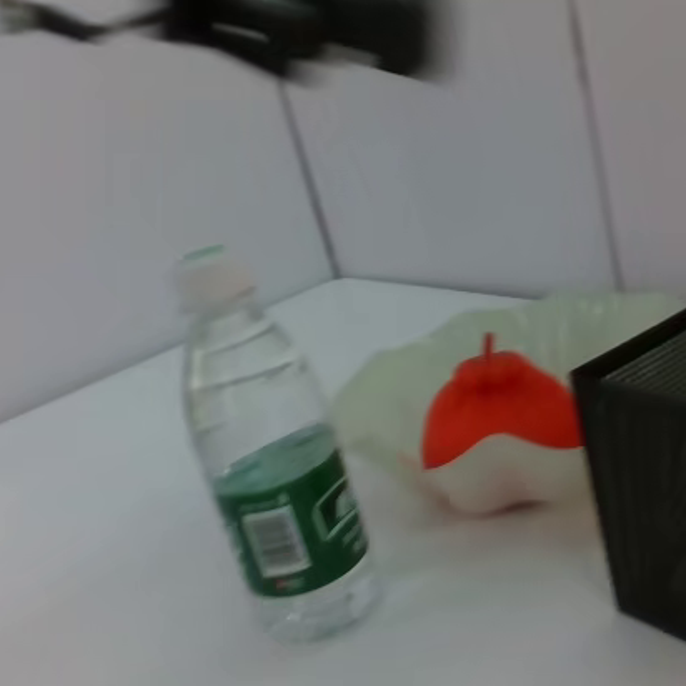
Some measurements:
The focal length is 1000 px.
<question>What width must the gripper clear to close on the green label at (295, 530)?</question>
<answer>about 5.5 cm</answer>
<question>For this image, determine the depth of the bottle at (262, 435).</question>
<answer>about 42.4 cm</answer>
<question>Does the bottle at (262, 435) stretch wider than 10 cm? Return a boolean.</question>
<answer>false</answer>
